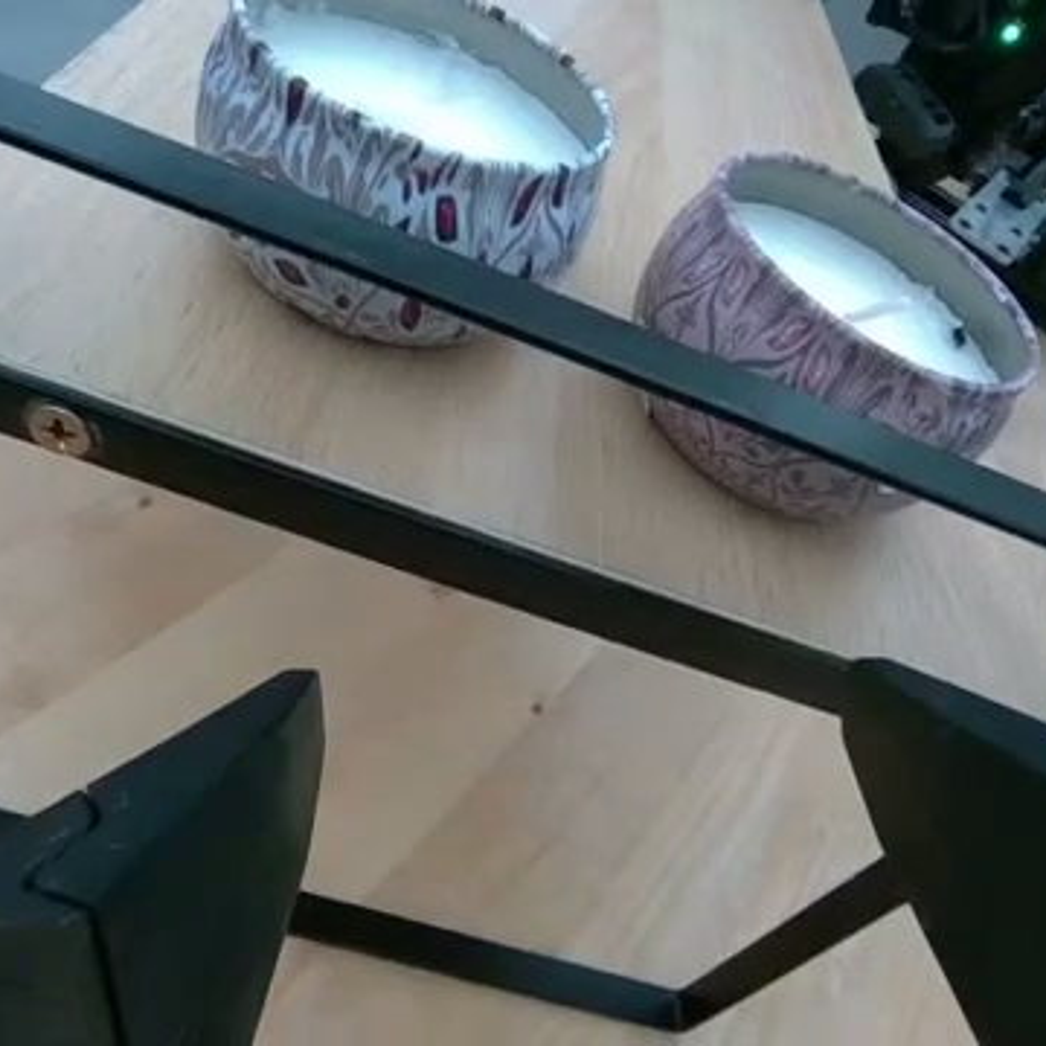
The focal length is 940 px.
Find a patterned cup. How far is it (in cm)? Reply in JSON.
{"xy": [719, 300], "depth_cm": 14.0}
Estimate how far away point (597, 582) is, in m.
0.133
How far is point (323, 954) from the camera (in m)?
0.231
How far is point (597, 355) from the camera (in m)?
0.106
